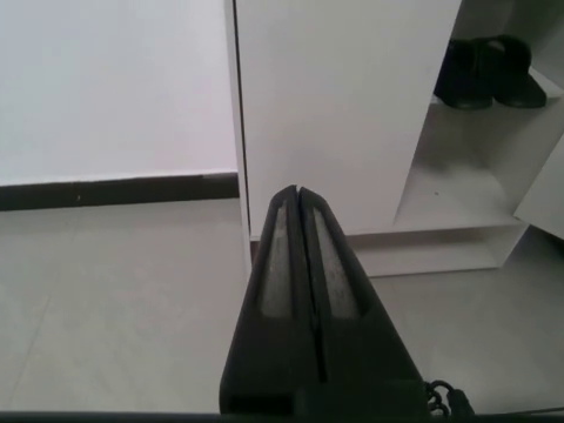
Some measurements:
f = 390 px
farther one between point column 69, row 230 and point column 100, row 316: Point column 69, row 230.
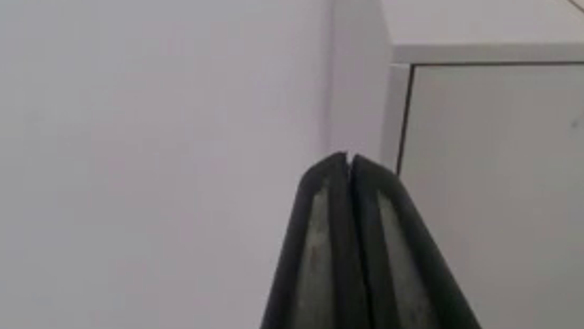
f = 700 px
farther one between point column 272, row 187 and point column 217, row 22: Point column 272, row 187.
